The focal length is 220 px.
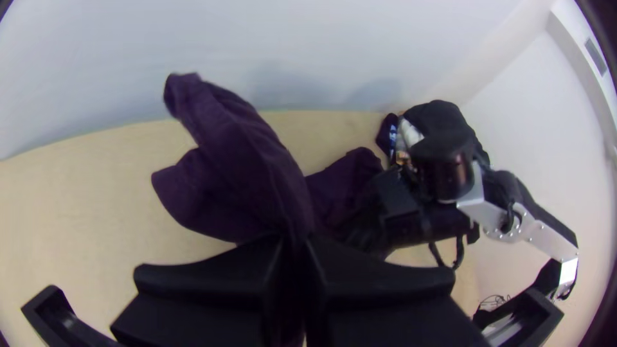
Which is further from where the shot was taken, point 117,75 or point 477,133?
point 477,133

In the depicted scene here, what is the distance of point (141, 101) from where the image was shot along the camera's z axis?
0.296 meters

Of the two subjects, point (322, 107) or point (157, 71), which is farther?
point (322, 107)

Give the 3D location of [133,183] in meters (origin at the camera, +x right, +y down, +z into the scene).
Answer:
(-0.231, 0.008, 0.262)

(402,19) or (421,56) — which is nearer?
(402,19)

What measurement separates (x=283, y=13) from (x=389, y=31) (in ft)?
0.908

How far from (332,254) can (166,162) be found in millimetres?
314

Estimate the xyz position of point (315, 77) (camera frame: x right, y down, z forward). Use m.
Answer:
(0.051, -0.227, 0.465)

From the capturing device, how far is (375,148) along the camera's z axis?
21.03 inches

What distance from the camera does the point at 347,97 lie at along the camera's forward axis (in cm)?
60.0

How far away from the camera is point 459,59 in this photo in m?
0.619

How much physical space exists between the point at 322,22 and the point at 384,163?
1.177 ft

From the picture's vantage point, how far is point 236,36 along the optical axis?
289 mm

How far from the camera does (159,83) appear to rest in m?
0.291

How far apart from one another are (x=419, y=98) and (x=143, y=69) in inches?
39.63

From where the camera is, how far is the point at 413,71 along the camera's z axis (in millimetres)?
601

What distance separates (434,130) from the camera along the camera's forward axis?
41.3 cm
